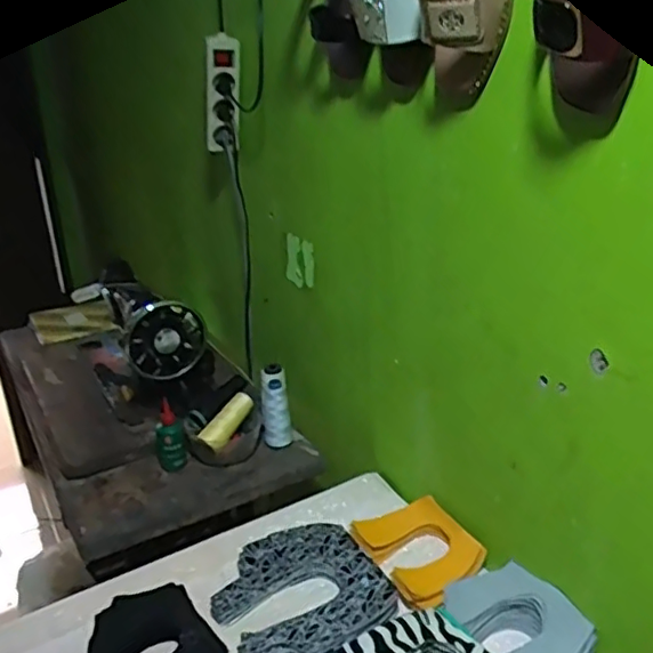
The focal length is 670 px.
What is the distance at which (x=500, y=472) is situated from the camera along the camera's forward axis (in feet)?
2.568

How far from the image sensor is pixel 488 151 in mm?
654

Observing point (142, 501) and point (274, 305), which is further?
point (274, 305)

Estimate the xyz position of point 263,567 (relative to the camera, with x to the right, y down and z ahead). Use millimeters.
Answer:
(-79, 301, 839)

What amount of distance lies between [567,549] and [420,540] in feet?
0.686

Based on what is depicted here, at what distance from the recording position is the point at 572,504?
69.9cm

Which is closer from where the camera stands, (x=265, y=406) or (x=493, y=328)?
(x=493, y=328)

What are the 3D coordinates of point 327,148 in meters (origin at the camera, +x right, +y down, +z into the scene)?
(0.001, -0.245, 0.930)

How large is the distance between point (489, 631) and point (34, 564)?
140.2 centimetres

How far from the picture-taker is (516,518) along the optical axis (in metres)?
0.787

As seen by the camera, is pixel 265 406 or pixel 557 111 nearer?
pixel 557 111

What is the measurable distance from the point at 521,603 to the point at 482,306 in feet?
1.099

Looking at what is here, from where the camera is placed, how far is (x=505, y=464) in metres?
0.769

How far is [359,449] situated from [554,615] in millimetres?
405

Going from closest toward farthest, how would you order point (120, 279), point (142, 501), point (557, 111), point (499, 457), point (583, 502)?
point (557, 111)
point (583, 502)
point (499, 457)
point (142, 501)
point (120, 279)

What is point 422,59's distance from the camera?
2.215 ft

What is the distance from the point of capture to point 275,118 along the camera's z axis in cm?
99.1

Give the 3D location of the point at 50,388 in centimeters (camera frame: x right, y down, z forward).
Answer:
(-51.1, 11.5, 124.9)

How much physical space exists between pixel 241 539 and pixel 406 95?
60.0cm

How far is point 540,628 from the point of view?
722mm

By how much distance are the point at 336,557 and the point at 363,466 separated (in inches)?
9.01

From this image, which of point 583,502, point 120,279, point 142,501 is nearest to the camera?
point 583,502

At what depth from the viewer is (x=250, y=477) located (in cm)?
103.7
